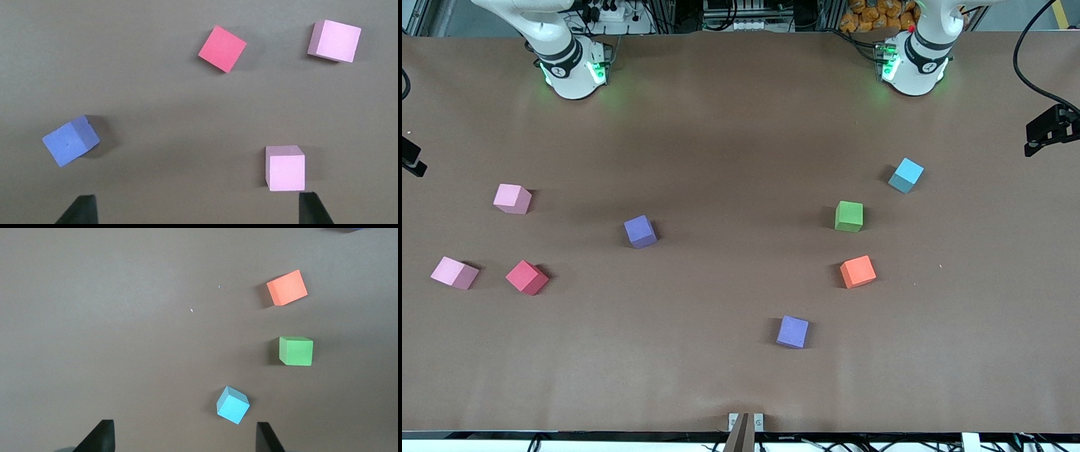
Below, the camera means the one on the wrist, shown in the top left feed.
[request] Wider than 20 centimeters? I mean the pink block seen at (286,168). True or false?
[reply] False.
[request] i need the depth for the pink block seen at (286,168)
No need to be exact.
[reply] ~58 centimeters.
